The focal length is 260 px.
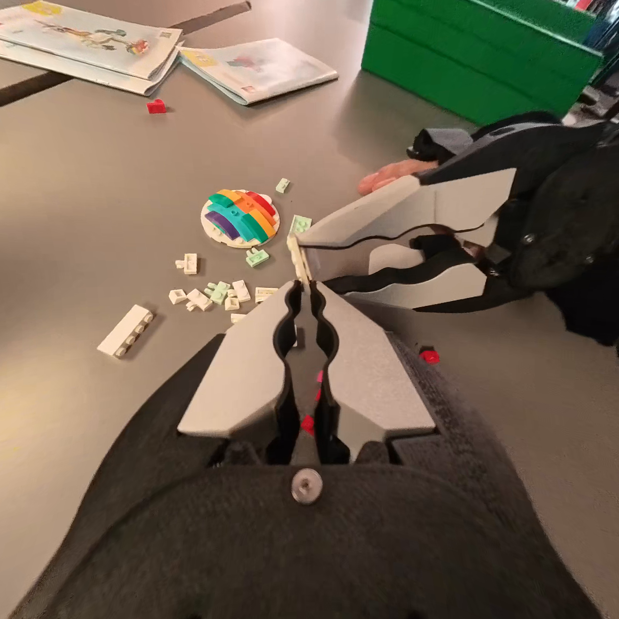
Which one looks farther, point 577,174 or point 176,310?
point 176,310

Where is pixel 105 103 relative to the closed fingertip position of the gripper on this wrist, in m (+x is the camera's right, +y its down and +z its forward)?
(-0.202, -0.189, 0.105)

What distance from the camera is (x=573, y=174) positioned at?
0.368ft

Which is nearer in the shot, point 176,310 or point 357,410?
point 357,410

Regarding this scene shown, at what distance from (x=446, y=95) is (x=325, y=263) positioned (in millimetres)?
366

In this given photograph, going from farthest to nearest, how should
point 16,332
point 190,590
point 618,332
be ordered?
point 618,332, point 16,332, point 190,590

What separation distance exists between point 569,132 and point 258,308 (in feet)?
0.475

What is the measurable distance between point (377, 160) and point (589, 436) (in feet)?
1.017

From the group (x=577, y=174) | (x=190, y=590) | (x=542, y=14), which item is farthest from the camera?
(x=542, y=14)

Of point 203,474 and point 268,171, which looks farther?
point 268,171

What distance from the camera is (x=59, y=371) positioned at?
0.146m

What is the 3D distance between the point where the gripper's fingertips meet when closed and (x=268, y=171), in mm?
165

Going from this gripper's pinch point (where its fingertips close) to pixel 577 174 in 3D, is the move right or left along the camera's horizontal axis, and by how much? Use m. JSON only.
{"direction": "right", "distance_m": 0.116}

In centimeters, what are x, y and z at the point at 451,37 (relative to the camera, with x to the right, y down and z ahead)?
(17.9, -34.2, 32.7)

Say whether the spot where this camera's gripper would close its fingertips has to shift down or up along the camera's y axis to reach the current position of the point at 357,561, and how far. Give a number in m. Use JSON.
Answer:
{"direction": "down", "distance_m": 0.055}

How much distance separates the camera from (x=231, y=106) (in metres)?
0.294

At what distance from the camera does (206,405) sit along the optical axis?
6.9cm

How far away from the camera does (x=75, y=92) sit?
0.257 metres

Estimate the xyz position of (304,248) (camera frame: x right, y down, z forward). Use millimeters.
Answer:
(-3, -33, 142)

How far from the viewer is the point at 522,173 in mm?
114

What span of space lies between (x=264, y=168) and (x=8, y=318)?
0.727 feet

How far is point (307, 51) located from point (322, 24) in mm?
125

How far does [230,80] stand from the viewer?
30.2cm

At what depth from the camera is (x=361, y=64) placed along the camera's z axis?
0.395m

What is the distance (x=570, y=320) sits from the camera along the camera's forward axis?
8.99 inches

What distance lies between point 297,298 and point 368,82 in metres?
0.430

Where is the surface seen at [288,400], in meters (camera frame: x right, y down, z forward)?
(-0.013, 0.055, 0.158)
